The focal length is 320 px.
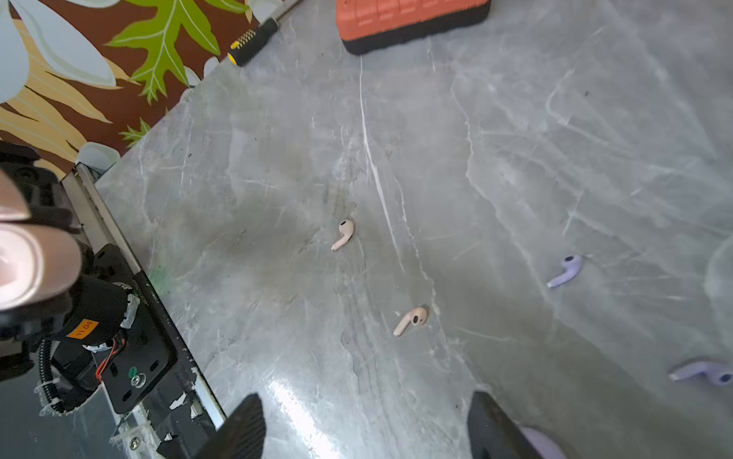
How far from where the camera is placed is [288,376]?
289mm

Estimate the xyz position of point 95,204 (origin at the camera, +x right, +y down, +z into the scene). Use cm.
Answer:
(-40.2, -3.4, 46.3)

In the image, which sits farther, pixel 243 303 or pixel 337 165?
pixel 337 165

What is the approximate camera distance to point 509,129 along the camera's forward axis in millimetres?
333

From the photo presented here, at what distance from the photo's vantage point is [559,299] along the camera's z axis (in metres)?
0.26

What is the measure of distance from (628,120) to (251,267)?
39.8cm

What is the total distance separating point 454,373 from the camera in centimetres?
25.6

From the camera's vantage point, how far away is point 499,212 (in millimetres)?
300

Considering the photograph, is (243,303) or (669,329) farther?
(243,303)

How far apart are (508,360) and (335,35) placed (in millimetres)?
453

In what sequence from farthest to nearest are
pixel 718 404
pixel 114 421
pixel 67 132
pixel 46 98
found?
pixel 67 132, pixel 46 98, pixel 114 421, pixel 718 404

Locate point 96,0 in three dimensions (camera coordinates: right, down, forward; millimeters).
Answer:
(-374, -294, 433)

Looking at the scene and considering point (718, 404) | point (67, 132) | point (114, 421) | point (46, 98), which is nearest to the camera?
point (718, 404)

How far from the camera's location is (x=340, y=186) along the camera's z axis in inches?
14.17

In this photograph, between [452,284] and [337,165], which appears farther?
[337,165]

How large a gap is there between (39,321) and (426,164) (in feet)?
1.02

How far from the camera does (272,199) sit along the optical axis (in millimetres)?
379

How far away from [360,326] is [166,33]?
542mm

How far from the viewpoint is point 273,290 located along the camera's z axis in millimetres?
329

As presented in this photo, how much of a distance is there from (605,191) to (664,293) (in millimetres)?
87

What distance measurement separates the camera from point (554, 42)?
36.4cm

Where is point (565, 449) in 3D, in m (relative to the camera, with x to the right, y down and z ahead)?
(0.135, 0.140, 0.221)

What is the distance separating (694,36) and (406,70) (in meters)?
0.29
